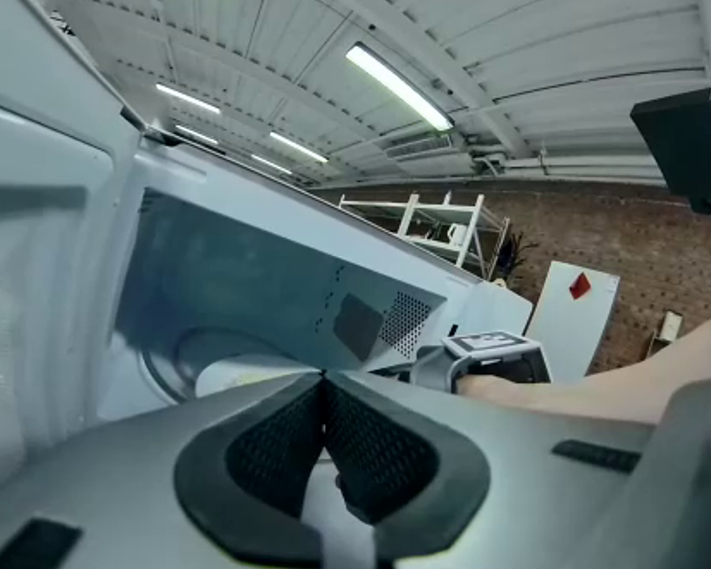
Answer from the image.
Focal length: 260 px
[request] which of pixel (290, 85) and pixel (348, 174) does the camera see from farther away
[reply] pixel (348, 174)
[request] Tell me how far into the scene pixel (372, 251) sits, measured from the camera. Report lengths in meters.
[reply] 0.2
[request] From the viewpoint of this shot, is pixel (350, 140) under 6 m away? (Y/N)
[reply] Y
